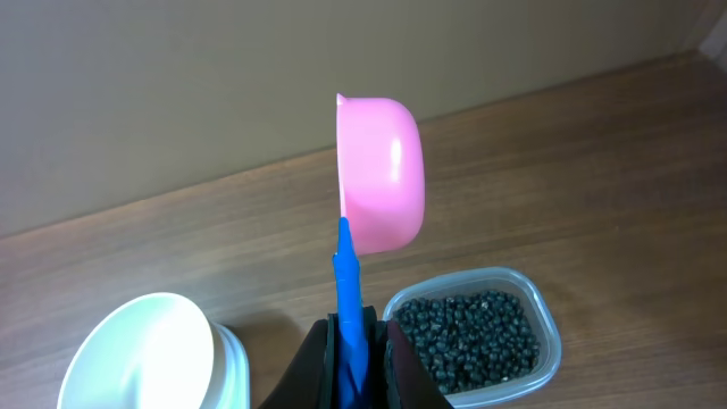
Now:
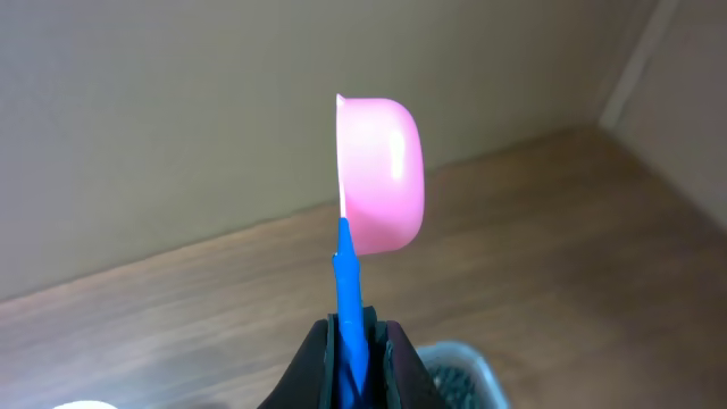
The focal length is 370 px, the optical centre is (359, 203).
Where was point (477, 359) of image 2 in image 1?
[528, 285]
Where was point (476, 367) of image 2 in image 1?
[526, 291]
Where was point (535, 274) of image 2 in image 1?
[597, 210]
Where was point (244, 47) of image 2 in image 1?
out of view
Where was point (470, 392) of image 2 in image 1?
[518, 317]
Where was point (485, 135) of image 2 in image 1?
[555, 62]
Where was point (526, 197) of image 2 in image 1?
[595, 130]
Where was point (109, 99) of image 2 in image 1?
[173, 15]
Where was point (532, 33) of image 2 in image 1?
out of view
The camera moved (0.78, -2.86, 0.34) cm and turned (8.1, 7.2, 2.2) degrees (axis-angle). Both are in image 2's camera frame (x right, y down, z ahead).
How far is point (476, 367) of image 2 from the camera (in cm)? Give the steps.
Same point in image 1: (526, 291)
Lens distortion: small
With the camera's turn undone = (526, 291) rotated by (-8.1, -7.2, -2.2) degrees = (483, 337)
Parallax in y = 337 − 367 = -30 px
Pixels from centre = 337 − 203 = 134 px
Depth = (focal length × move down − pixels from centre × move ahead) / parallax = (370 × (-2.86) − 134 × 0.34) / (-30) = (-1058.2 − 45.56) / (-30) = -1103.76 / (-30) = 36.8 cm
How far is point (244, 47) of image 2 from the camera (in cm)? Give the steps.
Same point in image 1: out of view, so can't triangulate
Estimated depth ≈ 39.6 cm
